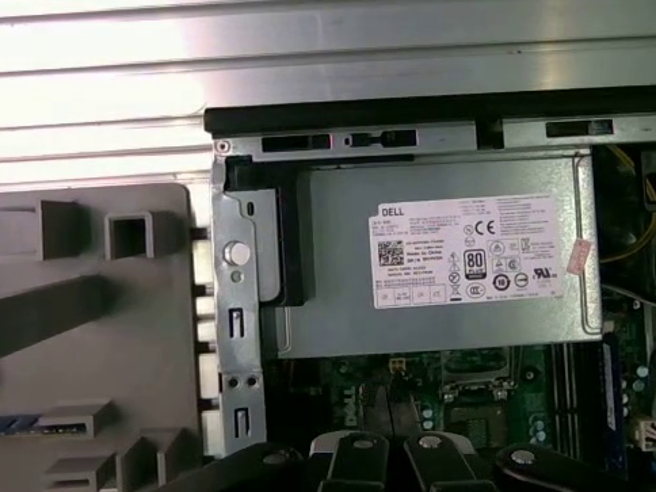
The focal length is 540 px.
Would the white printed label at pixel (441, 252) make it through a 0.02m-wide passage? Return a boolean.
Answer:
false
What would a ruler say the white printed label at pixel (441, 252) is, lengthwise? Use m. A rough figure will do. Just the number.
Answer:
0.08
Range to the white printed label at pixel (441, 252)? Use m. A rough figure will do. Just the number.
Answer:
0.22
